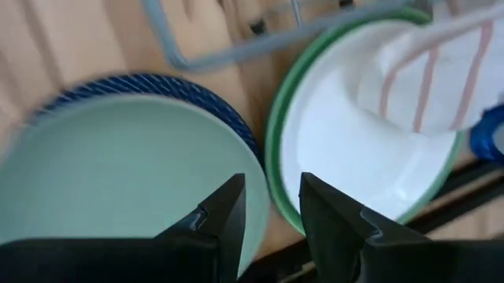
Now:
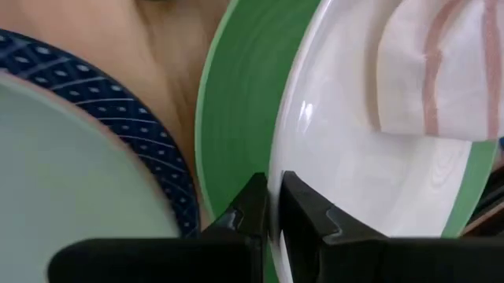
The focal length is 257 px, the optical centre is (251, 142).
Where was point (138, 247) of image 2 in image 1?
on the gripper
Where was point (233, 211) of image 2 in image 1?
on the gripper
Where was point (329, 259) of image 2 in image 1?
on the gripper
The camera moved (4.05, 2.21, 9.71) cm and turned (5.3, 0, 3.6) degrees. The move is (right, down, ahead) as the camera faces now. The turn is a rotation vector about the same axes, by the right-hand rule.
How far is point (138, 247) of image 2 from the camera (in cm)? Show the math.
In image 1: it moves with the camera, so can't triangulate
Estimated depth ≈ 3.4 cm
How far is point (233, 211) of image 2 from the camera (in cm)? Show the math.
In image 1: it moves with the camera, so can't triangulate
Estimated depth ≈ 6.9 cm
